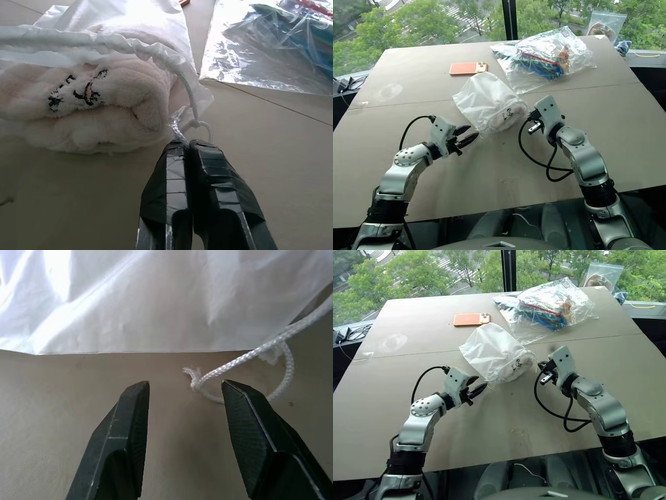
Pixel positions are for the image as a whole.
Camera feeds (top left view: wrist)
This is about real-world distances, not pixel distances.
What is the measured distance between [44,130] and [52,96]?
1.01 inches

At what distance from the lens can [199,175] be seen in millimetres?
66

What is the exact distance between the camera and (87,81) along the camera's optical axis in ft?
0.35

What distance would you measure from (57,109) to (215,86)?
0.17 m

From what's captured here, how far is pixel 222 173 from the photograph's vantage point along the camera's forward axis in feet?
0.21

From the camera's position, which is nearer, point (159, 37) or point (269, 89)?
point (159, 37)

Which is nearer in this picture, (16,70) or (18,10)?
(16,70)

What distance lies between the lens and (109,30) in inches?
5.05

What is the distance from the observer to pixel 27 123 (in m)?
0.12

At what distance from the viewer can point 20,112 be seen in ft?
0.37

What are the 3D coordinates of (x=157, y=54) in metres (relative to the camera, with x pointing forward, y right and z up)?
(0.097, -0.003, 0.033)

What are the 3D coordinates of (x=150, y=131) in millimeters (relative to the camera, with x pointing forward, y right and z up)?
(114, -7, -4)

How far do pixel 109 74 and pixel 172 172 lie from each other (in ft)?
0.20

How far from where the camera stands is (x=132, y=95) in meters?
0.10

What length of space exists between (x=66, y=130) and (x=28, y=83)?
0.03 m

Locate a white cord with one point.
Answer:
(189, 112)

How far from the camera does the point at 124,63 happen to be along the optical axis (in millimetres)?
102

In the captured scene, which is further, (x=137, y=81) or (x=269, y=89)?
(x=269, y=89)
